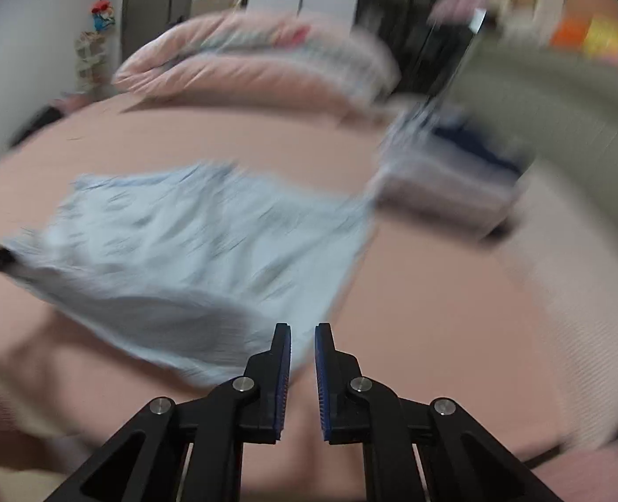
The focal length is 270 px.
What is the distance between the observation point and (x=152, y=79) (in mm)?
683

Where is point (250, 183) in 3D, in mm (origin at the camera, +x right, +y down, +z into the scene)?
(-74, -87, 339)

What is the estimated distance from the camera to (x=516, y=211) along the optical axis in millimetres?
407

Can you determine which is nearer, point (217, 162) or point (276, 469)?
point (276, 469)

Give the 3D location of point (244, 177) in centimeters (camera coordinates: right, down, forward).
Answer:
(-8.6, -9.8, 35.0)

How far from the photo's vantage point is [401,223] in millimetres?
325

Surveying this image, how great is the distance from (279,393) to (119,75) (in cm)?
109.8

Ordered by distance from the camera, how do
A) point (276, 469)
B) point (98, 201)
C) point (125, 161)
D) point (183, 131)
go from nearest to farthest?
point (276, 469), point (98, 201), point (125, 161), point (183, 131)

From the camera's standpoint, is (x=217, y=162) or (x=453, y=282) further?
(x=217, y=162)

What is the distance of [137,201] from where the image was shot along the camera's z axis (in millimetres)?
281

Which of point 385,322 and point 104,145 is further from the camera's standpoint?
point 104,145

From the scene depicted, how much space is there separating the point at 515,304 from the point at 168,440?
338 millimetres

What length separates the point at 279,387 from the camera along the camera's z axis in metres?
0.080

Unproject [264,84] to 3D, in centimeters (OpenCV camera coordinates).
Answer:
(-13.0, -50.1, 70.6)

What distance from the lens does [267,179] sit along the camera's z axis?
0.355m

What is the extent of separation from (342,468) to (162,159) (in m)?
0.465

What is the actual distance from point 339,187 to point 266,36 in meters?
0.665

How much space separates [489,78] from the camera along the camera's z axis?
883 mm

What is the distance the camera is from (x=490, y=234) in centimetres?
34.3

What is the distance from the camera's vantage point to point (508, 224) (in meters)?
0.376

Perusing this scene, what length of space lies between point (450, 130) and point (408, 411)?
0.388m

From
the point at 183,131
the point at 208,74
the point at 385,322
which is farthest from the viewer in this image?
the point at 208,74

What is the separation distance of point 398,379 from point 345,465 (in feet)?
0.246
